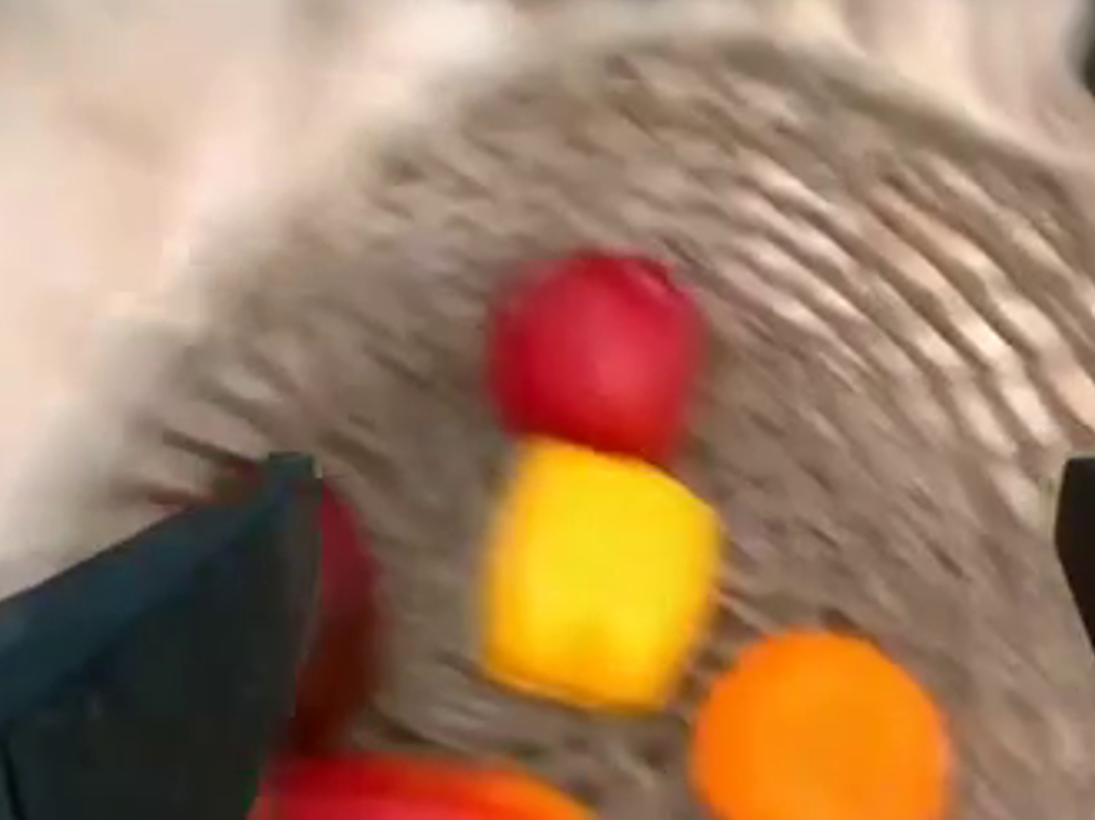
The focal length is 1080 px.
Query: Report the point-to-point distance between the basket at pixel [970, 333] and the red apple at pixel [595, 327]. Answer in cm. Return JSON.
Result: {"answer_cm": 12.1}
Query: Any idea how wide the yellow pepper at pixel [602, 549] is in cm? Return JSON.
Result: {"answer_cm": 7.1}
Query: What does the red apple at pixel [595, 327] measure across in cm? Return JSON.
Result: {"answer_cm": 7.4}
